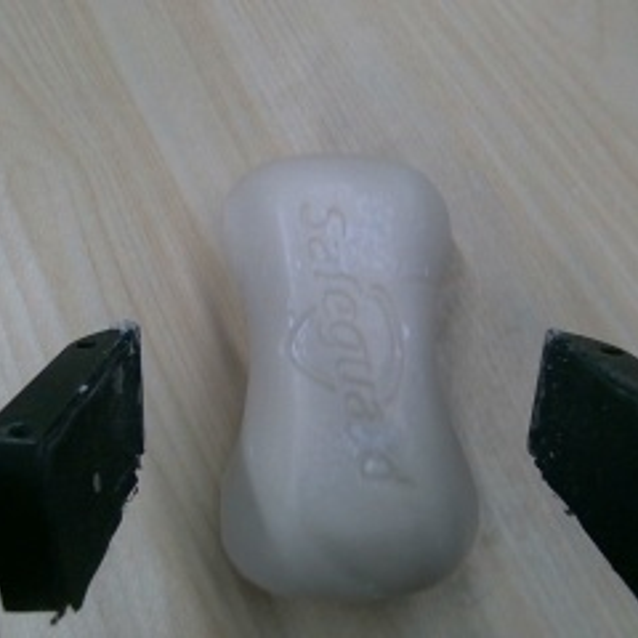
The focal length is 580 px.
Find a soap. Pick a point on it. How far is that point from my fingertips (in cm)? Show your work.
Where the fingertips would meet: at (326, 352), depth ≈ 11.2 cm
Soap: at (346, 498), depth ≈ 10.6 cm
Ahead = object depth - fingertip depth = 10.6 - 11.2 = -0.6 cm
Right of the fingertips ≈ 0.3 cm
Down from the fingertips ≈ 2.6 cm
Distance = sqrt(ahead^2 + right^2 + down^2) = sqrt((-0.6)^2 + 0.3^2 + 2.6^2) = 2.7 cm
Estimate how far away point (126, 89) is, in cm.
15.9
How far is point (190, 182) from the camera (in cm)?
15.3
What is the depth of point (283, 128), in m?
0.158
